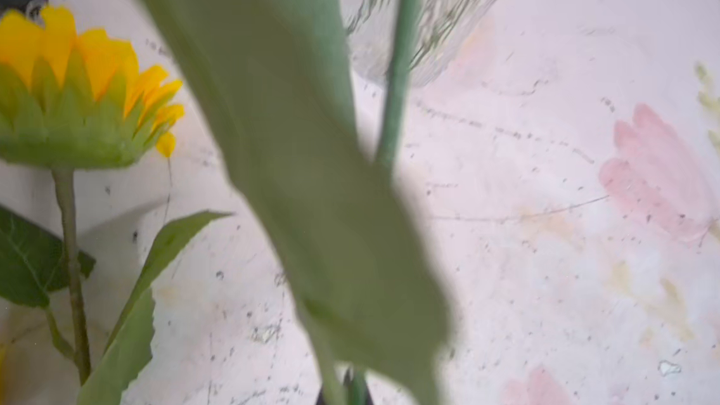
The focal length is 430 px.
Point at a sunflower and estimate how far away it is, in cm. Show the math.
Pixel: (59, 104)
Edges: (49, 166), (55, 7)
Span in pixels = √((55 − 49)² + (166 − 7)²) = 159 px
Actual span ≈ 5.7 cm
Distance = focal length × actual span / span in pixels = 430 × 5.7 / 159 = 15.4 cm
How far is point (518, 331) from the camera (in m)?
0.244
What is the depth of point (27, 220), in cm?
17.8
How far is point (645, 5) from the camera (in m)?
0.399
